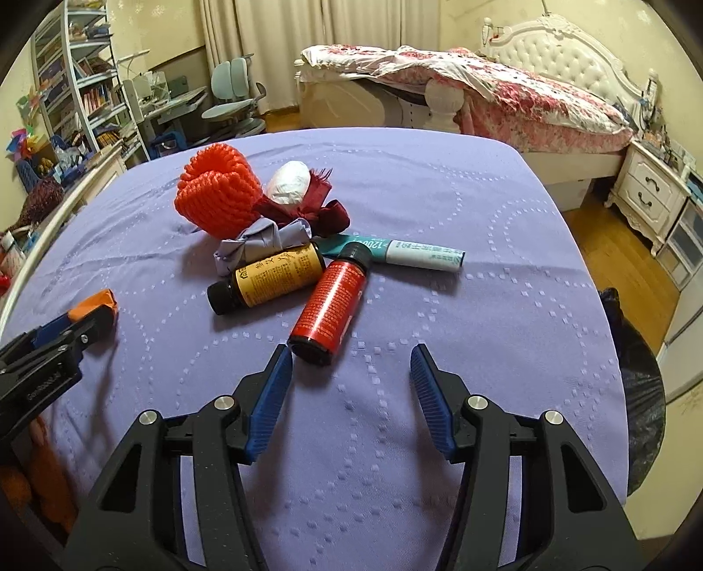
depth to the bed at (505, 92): 51.0 cm.
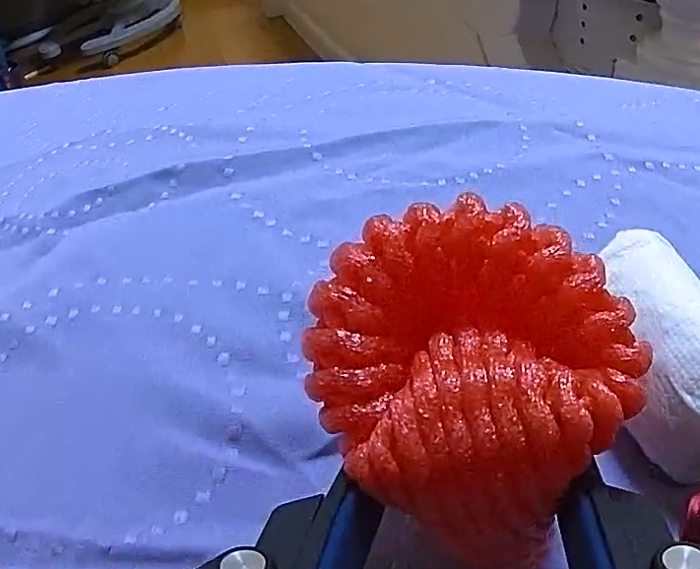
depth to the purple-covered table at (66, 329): 19.1 cm.
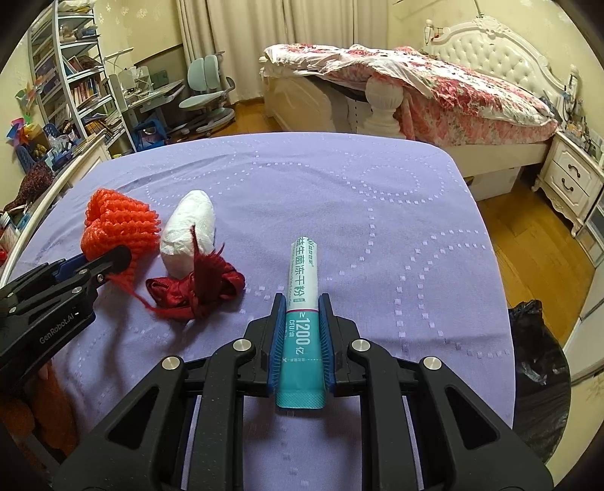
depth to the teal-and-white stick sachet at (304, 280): 11.9 cm.
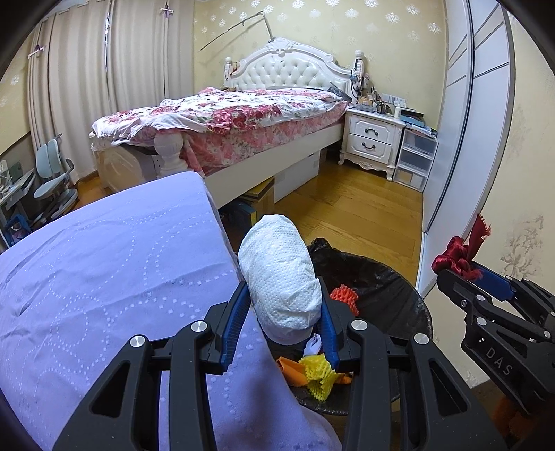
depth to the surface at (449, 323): 35.9 cm.
